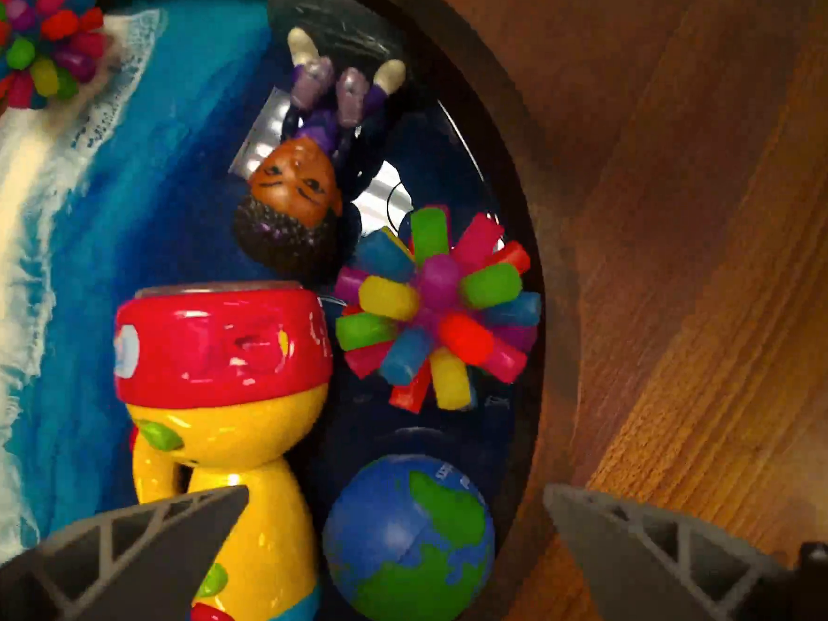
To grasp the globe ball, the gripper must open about 0.058 m.
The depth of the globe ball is 0.143 m.
